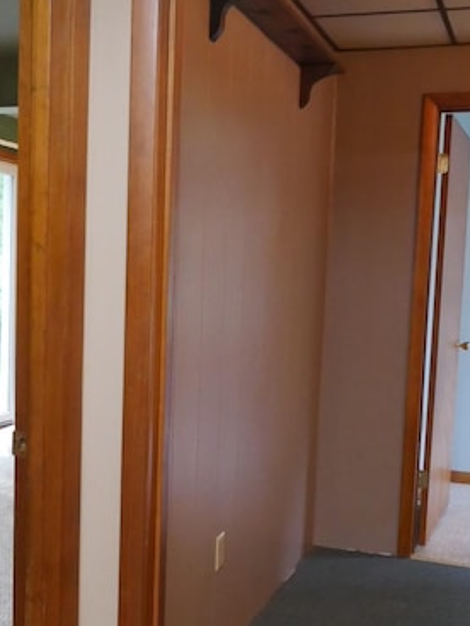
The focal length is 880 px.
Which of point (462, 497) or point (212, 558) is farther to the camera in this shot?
point (462, 497)

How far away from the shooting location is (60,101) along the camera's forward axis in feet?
5.72

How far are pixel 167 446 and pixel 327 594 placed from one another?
1876 millimetres

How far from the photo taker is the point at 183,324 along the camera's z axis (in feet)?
7.83

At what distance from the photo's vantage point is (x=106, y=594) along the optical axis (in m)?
1.84

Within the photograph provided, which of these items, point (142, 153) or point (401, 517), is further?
point (401, 517)

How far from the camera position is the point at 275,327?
3.34 m

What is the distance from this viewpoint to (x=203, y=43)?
249 centimetres

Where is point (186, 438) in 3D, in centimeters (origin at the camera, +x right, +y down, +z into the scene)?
(-14, 35, 247)

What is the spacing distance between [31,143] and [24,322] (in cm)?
36

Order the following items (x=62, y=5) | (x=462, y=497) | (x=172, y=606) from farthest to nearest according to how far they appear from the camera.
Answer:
(x=462, y=497) → (x=172, y=606) → (x=62, y=5)

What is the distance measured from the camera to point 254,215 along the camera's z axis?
2999 mm

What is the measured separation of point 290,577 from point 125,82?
2.52 metres

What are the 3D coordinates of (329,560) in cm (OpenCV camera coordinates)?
(42, 112, 394)

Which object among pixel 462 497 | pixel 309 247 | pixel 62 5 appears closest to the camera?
pixel 62 5

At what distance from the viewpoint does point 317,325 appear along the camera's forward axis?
13.3ft

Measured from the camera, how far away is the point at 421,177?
3977 mm

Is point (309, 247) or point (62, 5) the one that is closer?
point (62, 5)

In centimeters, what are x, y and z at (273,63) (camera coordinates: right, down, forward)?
(13, -89, 323)

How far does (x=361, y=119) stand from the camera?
4.06 metres

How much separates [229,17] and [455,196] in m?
2.04

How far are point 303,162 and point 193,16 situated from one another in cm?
132

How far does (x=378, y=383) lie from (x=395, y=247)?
24.4 inches
